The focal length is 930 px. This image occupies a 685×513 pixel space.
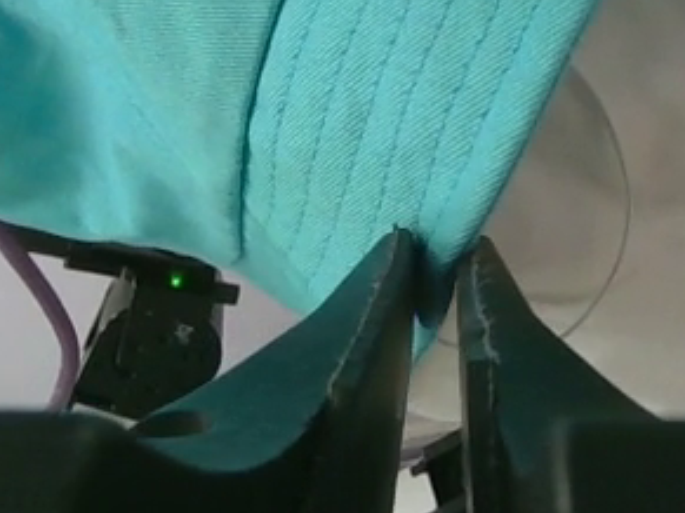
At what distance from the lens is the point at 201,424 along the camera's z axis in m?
0.077

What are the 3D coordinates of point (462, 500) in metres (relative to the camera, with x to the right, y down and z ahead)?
(0.068, 0.135, 0.527)

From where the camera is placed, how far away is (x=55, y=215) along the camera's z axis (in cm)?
22.9

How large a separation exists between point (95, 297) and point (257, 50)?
0.669 metres

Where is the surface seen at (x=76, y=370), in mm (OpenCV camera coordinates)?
(-127, 54, 478)

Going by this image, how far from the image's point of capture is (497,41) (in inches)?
4.86

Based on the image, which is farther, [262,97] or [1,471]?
[262,97]

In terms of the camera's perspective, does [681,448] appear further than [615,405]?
No

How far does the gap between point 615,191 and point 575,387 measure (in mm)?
95

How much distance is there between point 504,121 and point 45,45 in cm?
11.2

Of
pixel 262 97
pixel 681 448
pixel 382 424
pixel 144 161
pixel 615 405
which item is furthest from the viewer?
pixel 144 161

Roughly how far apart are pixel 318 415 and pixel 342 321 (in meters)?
0.027

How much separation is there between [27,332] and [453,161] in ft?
2.436

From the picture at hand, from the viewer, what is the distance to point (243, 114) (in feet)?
0.511

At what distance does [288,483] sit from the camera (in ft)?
0.202

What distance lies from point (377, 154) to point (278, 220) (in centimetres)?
3.1

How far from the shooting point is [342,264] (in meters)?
0.161

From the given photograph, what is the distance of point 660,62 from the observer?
152mm

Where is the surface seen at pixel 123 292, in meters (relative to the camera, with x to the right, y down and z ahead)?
(-0.101, 0.016, 0.457)

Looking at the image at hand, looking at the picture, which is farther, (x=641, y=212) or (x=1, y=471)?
(x=641, y=212)

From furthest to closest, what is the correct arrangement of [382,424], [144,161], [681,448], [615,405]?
[144,161]
[382,424]
[615,405]
[681,448]

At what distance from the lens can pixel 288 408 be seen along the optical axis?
0.083 m

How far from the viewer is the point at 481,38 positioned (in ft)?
0.410
